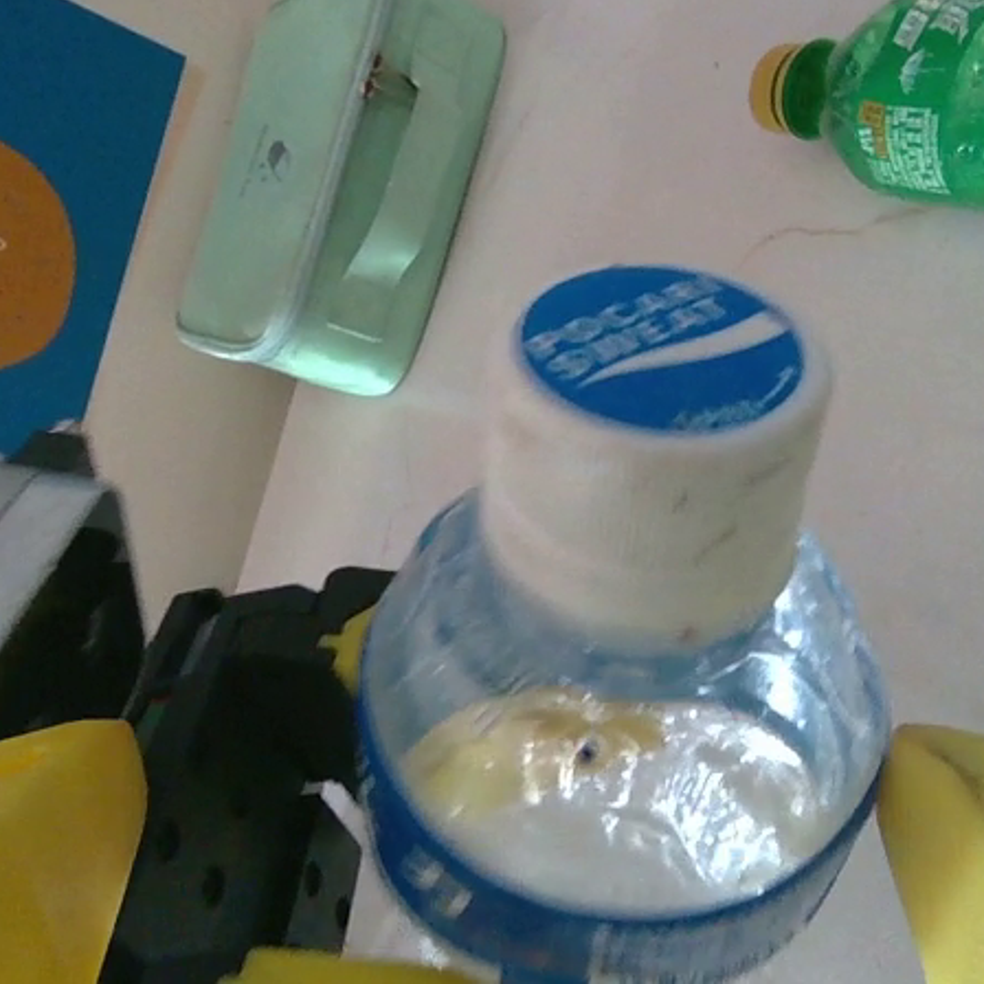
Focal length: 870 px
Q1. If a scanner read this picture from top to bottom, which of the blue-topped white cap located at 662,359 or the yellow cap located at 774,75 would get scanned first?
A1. The yellow cap

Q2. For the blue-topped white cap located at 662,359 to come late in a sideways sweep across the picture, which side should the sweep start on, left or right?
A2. Left

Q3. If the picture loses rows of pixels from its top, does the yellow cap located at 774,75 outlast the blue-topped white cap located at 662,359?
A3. No

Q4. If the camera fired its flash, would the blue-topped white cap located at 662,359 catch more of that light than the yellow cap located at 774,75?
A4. Yes

